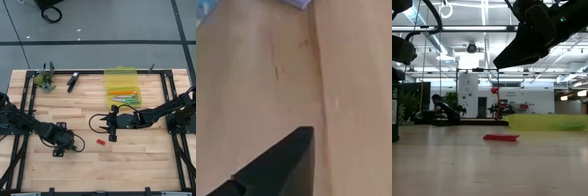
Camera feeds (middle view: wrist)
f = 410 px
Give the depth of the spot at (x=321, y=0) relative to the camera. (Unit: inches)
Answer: 13.1 in or so.
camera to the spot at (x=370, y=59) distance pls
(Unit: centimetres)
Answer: The camera is 29.8 cm from the spot at (x=370, y=59).
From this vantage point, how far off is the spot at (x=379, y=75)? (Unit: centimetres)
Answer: It's roughly 28.9 cm from the lens.
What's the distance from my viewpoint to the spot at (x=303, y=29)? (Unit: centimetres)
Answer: Roughly 31.2 cm from the viewpoint.
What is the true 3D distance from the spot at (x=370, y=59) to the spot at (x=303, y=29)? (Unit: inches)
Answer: Approximately 2.2 in.
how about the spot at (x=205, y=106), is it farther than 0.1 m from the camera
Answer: yes
